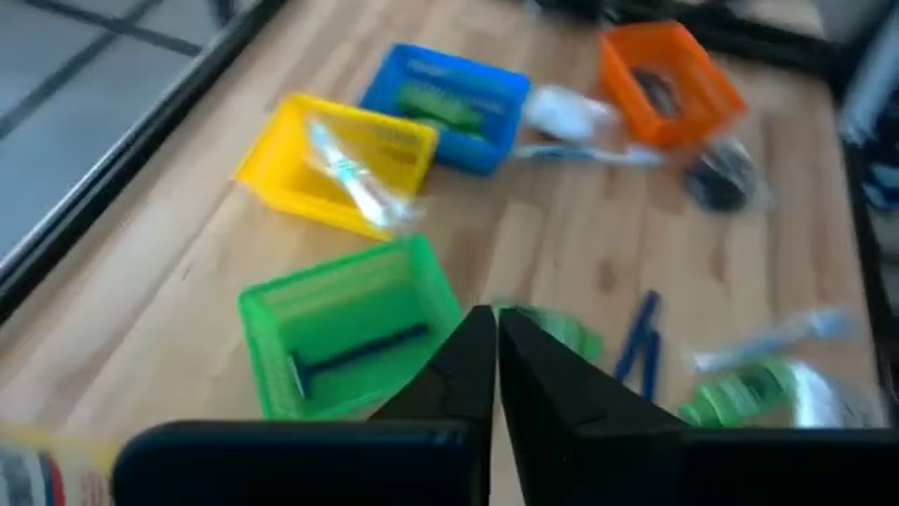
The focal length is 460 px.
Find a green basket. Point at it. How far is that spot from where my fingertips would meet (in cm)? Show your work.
Where the fingertips would meet: pixel (494, 337), depth ≈ 11.0 cm
Green basket: pixel (326, 311), depth ≈ 38.9 cm
Forward = object depth - fingertip depth = 38.9 - 11.0 = 27.9 cm
Right of the fingertips ≈ -11.8 cm
Down from the fingertips ≈ 2.7 cm
Straight-line distance = sqrt(forward^2 + right^2 + down^2) = sqrt(27.9^2 + (-11.8)^2 + 2.7^2) = 30.4 cm
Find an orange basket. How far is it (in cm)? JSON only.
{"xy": [653, 48], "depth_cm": 56.6}
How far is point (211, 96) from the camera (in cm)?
51.0
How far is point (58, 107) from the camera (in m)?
1.447
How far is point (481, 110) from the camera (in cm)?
51.4
